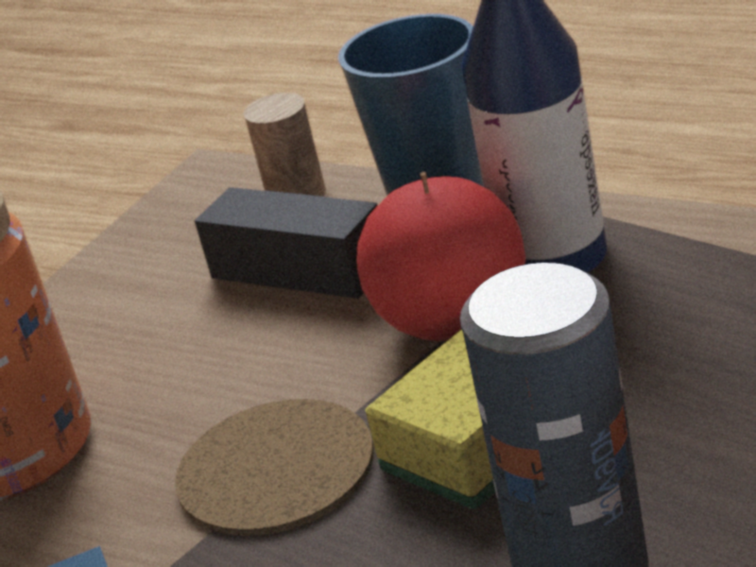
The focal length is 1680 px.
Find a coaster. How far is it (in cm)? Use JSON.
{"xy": [274, 467], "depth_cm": 75.9}
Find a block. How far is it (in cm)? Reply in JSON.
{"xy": [284, 240], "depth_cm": 87.4}
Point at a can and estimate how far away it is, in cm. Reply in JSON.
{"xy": [555, 418], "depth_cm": 59.0}
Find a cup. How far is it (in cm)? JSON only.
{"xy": [416, 101], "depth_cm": 85.3}
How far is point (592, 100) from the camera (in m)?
2.444
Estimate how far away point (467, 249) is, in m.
0.777
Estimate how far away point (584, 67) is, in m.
2.539
